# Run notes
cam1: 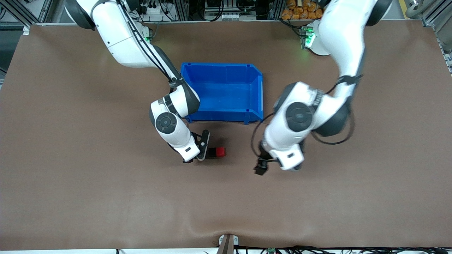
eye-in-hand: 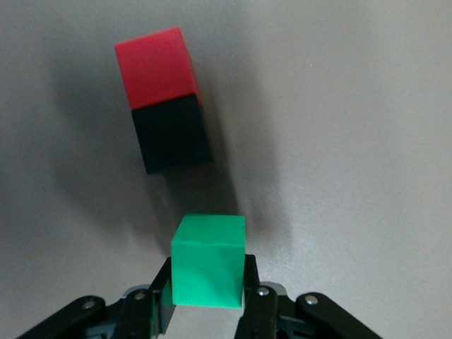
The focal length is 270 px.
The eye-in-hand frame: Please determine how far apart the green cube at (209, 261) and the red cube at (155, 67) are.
9.7 cm
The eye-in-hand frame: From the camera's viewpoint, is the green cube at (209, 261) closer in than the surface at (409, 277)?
yes
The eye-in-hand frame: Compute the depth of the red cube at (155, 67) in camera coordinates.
13.4 cm
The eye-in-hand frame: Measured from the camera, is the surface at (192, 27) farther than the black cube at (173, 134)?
yes
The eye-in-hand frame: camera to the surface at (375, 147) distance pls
17.0 cm
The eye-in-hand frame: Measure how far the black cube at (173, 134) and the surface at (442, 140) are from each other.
16.6 cm
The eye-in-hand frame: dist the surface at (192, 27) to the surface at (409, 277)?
20.9 cm
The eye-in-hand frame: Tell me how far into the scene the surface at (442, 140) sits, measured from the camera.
17.1 cm
